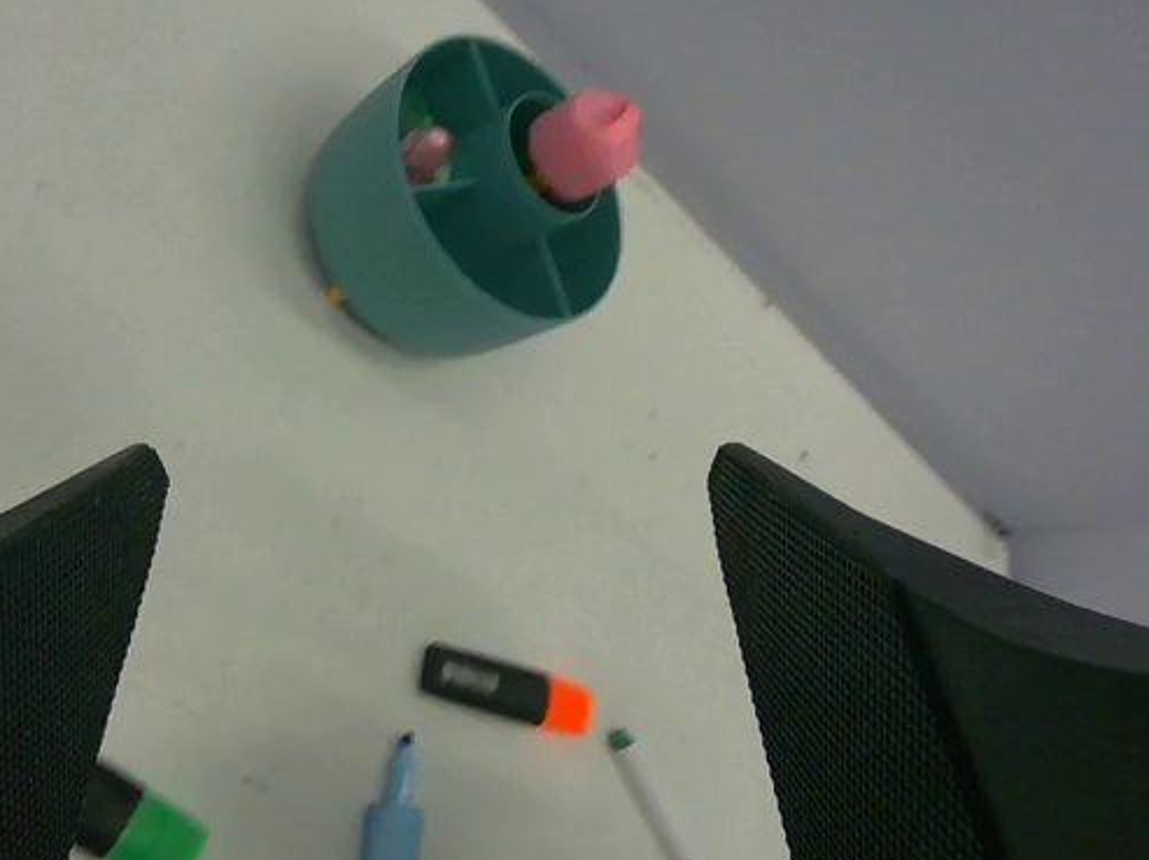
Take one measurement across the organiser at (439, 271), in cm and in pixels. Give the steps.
Real size ≈ 13.4 cm
Edges: (384, 79), (527, 335)
Apparent size = √((527 − 384)² + (335 − 79)²) = 293 px
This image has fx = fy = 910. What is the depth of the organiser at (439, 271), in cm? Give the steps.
Distance from the camera = focal length × real size ÷ apparent size = 910 × 13.4 ÷ 293 = 41.6 cm
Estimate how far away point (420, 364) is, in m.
0.49
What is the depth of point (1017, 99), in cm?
58.6
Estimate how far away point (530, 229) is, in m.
0.43
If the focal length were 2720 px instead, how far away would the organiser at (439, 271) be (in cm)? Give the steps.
Distance from the camera = focal length × real size ÷ apparent size = 2720 × 13.4 ÷ 293 = 124.4 cm
